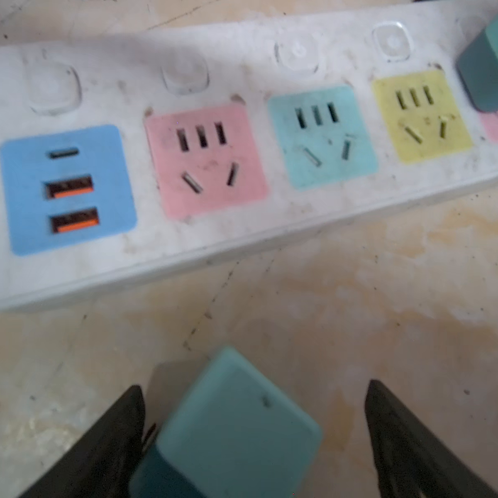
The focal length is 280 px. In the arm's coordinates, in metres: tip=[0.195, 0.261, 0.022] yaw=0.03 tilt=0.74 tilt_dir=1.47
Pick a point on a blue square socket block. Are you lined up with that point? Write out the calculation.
Blue square socket block: pixel (69, 201)
Going straight down, the gripper lands at: (246, 393)
Gap right in the picture ≈ -0.056 m
Gap up in the picture ≈ 0.057 m
Picture right, in the arm's axes = (cos(yaw), sin(yaw)) = (cos(0.03), sin(0.03)) = (1.000, 0.030)
Picture up, in the arm's axes = (-sin(yaw), cos(yaw)) = (-0.030, 1.000)
Move = gap right * picture right + gap up * picture up = -0.056 * (1.000, 0.030) + 0.057 * (-0.030, 1.000) = (-0.058, 0.055) m
New position = tip + move = (0.195, 0.261) + (-0.058, 0.055) = (0.137, 0.316) m
Length of the move = sqrt((-0.058)^2 + 0.055^2) = 0.080 m
Lined up (within 0.02 m)? 0.080 >= 0.02, so no
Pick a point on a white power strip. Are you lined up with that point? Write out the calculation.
White power strip: pixel (58, 87)
Going straight down, the gripper lands at: (246, 393)
Gap right in the picture ≈ -0.063 m
Gap up in the picture ≈ 0.091 m
Picture right, in the arm's axes = (cos(yaw), sin(yaw)) = (cos(0.03), sin(0.03)) = (1.000, 0.030)
Picture up, in the arm's axes = (-sin(yaw), cos(yaw)) = (-0.030, 1.000)
Move = gap right * picture right + gap up * picture up = -0.063 * (1.000, 0.030) + 0.091 * (-0.030, 1.000) = (-0.066, 0.089) m
New position = tip + move = (0.195, 0.261) + (-0.066, 0.089) = (0.129, 0.350) m
Length of the move = sqrt((-0.066)^2 + 0.089^2) = 0.111 m
Lined up (within 0.02 m)? 0.111 >= 0.02, so no
